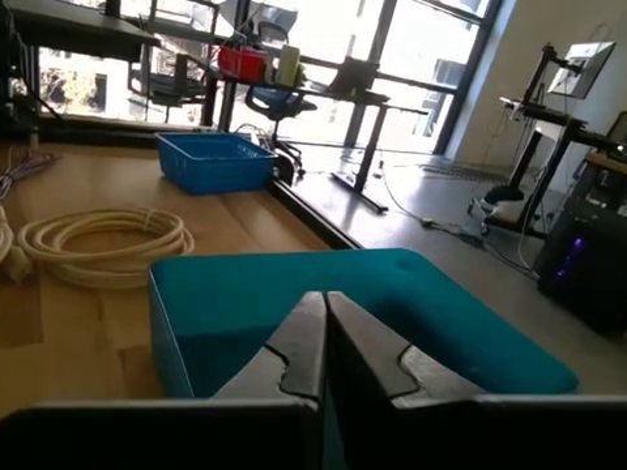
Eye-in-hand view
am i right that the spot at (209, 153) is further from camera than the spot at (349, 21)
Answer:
No.
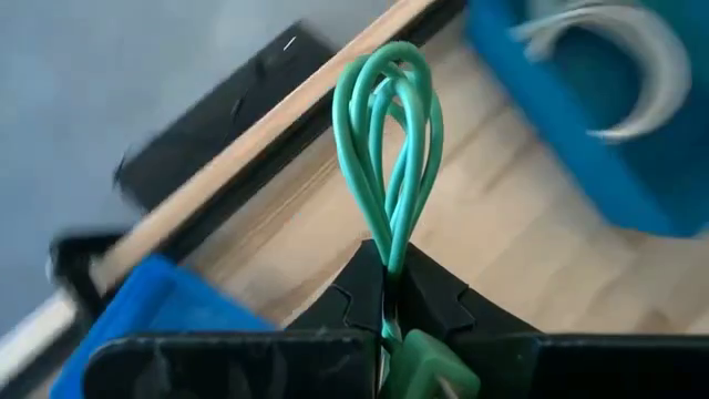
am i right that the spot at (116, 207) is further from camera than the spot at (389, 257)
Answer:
Yes.
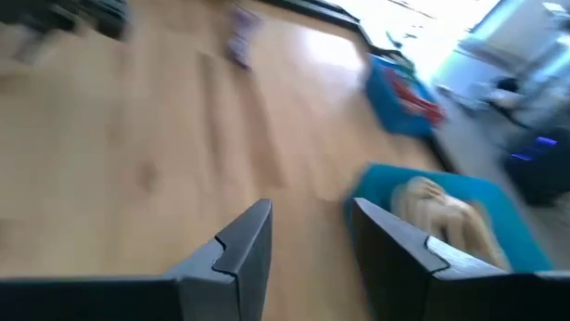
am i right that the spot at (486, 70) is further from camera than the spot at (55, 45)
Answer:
Yes.
